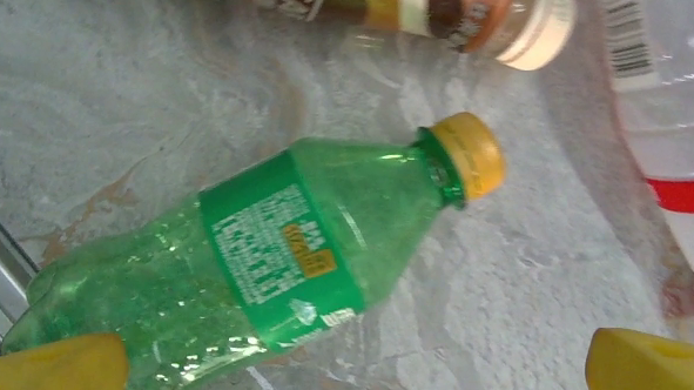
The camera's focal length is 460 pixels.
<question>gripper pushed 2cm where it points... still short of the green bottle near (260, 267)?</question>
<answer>Yes</answer>
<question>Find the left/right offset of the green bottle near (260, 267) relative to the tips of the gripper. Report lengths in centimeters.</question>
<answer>Left: 2.6cm</answer>
